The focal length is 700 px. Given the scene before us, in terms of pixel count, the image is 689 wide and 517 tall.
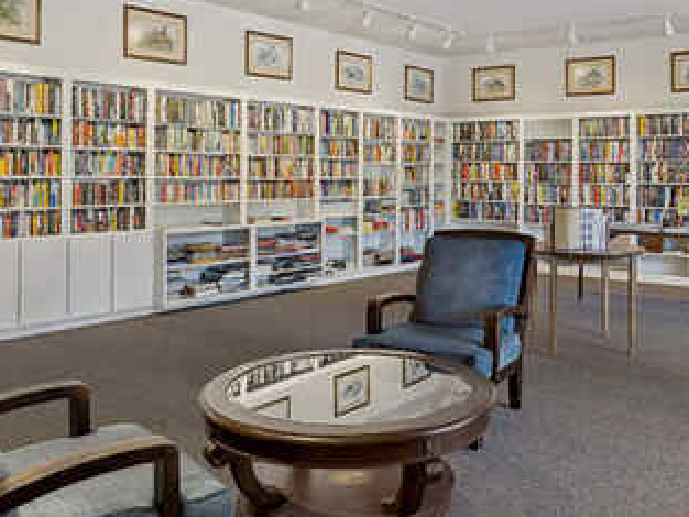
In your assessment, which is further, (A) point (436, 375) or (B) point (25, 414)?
(B) point (25, 414)

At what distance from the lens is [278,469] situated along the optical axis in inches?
115

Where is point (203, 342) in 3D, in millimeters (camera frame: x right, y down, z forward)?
(-1019, 605, 5509)

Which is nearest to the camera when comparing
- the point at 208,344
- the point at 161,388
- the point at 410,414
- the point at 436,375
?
the point at 410,414

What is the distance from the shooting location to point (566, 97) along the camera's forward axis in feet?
28.4

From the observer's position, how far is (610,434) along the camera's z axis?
345 cm

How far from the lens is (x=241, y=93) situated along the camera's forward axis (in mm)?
7020

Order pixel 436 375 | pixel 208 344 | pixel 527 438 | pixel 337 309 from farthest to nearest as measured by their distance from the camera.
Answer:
pixel 337 309, pixel 208 344, pixel 527 438, pixel 436 375

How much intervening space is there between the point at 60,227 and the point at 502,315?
13.1ft

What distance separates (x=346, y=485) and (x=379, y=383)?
1.31ft

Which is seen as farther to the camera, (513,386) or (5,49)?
(5,49)

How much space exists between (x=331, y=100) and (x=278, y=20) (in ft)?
3.73

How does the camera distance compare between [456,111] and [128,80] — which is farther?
[456,111]

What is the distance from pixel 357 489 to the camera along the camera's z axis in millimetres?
2730

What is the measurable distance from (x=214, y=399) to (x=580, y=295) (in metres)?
5.28

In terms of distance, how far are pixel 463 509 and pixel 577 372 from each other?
201 cm

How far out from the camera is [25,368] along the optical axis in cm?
492

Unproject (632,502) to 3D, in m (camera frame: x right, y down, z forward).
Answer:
(1.14, 0.96, 2.76)

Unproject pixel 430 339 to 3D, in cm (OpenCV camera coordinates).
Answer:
(44, 40, 351)

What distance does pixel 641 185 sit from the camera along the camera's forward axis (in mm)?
7903

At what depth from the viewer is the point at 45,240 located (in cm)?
584

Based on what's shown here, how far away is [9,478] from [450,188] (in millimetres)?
8355

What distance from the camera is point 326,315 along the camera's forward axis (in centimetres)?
639
